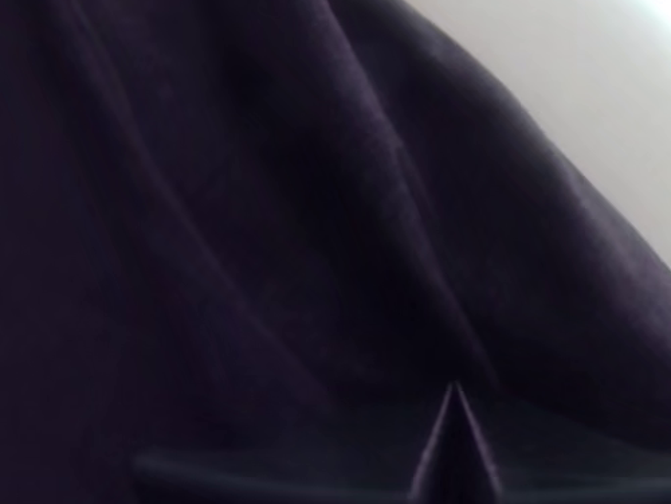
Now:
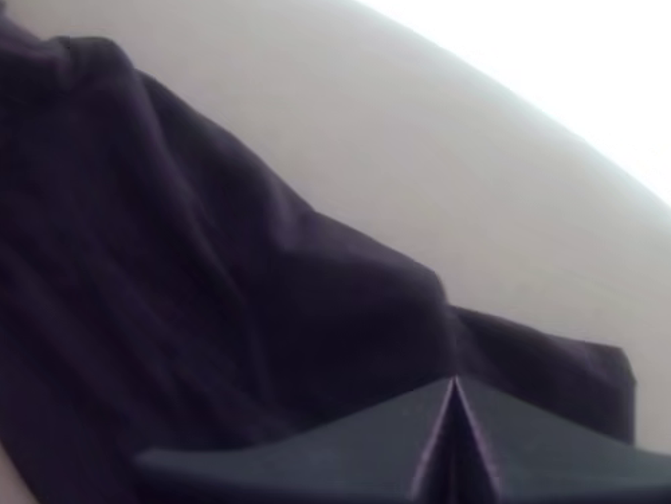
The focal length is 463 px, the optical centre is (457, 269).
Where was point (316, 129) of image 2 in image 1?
[539, 74]
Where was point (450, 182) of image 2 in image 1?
out of view
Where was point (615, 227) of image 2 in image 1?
out of view
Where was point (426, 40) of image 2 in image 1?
[658, 2]
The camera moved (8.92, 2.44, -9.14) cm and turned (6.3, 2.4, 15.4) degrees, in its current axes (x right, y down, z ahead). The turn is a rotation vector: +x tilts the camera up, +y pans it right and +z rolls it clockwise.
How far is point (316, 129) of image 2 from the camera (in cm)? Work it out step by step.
In image 1: (539, 74)
Lens distortion: too large to triangulate
Depth ≈ 25.6 cm
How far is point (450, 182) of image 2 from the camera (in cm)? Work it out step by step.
In image 1: out of view, so can't triangulate
Depth ≈ 26.7 cm
